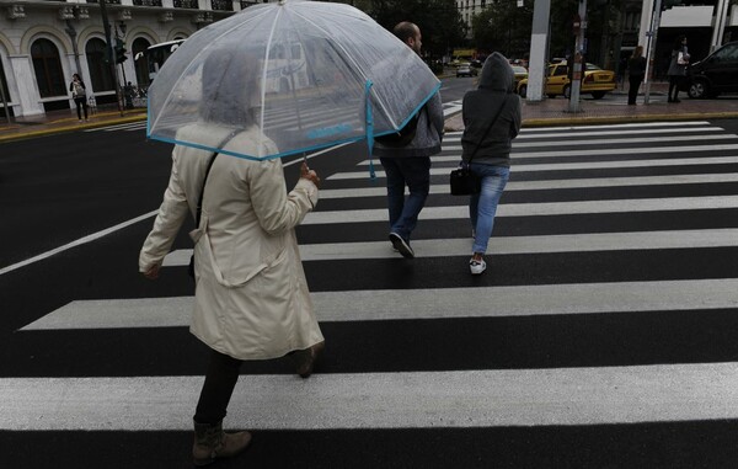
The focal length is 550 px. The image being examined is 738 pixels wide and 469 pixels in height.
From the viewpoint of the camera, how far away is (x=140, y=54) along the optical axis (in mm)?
29141

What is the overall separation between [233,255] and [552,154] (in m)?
8.69

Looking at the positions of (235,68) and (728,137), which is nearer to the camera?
(235,68)

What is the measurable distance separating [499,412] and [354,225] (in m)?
3.69

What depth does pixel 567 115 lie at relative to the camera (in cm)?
1510

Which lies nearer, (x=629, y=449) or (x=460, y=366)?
(x=629, y=449)

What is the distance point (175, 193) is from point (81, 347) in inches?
77.4

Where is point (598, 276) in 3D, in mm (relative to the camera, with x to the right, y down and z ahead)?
(1908, 348, 4566)

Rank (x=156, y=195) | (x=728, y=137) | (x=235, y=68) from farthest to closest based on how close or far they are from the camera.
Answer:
1. (x=728, y=137)
2. (x=156, y=195)
3. (x=235, y=68)

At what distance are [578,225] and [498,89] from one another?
2141 mm

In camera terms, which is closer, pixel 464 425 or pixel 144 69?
pixel 464 425

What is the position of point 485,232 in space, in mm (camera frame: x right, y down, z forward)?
(997, -21, 4711)

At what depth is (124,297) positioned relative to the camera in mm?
4648

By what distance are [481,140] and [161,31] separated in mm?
33717

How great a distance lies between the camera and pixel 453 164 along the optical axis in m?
9.63

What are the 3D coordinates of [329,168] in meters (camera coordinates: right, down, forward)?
(-0.72, -1.20, 9.93)

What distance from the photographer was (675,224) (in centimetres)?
580

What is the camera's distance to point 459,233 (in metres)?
5.89

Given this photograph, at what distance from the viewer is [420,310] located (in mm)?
4109

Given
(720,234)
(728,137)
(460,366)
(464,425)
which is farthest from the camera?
(728,137)

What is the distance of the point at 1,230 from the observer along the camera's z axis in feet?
22.9

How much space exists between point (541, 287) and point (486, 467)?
2.15 metres

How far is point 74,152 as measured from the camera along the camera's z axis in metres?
14.3
